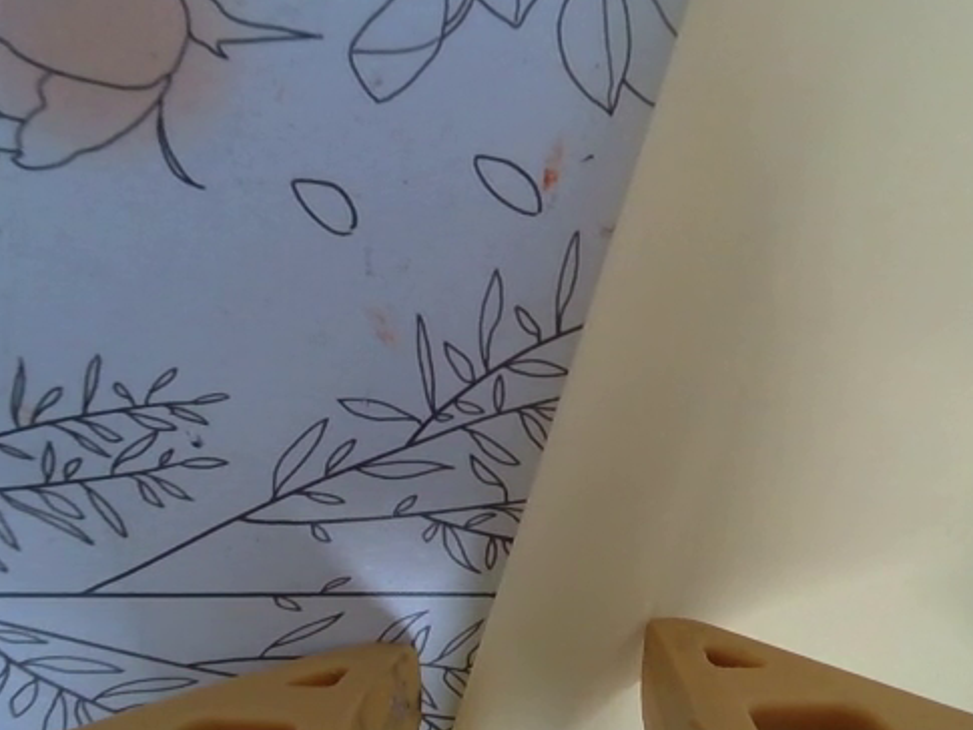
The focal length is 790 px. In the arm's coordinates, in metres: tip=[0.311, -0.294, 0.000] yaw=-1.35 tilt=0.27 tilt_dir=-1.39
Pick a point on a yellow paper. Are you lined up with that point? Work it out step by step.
Yellow paper: pixel (855, 428)
Spot straight below the gripper: (519, 658)
Error right in the picture ≈ 0.041 m
Error up in the picture ≈ 0.026 m
Picture right, in the arm's axes = (cos(yaw), sin(yaw)) = (cos(-1.35), sin(-1.35)) = (0.219, -0.976)
Picture up, in the arm's axes = (-sin(yaw), cos(yaw)) = (0.976, 0.219)
Move = error right * picture right + error up * picture up = 0.041 * (0.219, -0.976) + 0.026 * (0.976, 0.219) = (0.034, -0.034) m
Target = tip + move = (0.311, -0.294) + (0.034, -0.034) = (0.345, -0.328) m
Distance to move = sqrt(0.034^2 + (-0.034)^2) = 0.048 m
Lined up (within 0.02 m)? 0.048 >= 0.02, so no
